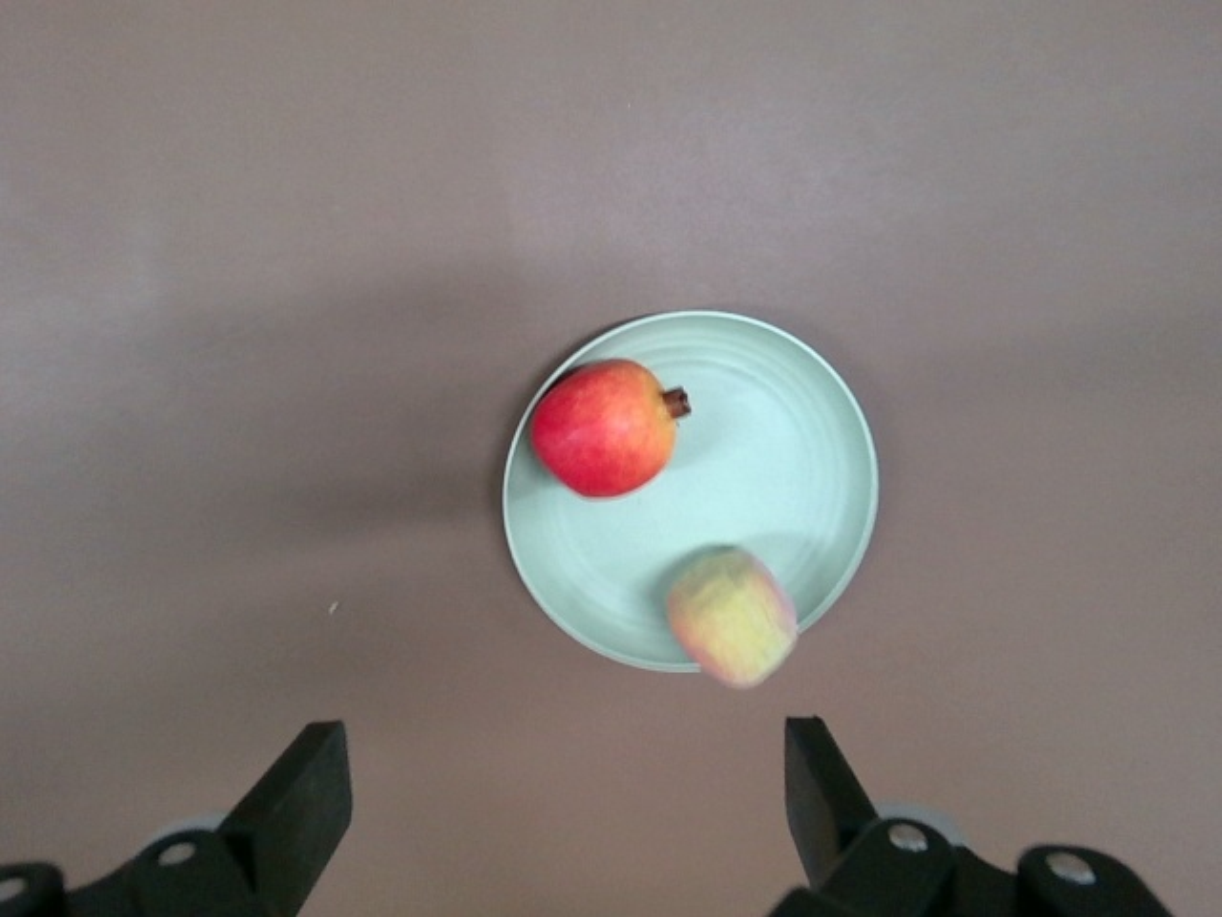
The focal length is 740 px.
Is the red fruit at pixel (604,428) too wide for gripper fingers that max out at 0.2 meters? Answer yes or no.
No

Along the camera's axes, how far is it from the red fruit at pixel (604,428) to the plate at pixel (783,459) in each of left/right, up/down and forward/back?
Right by 0.110 meters, down by 0.016 meters, forward by 0.064 meters

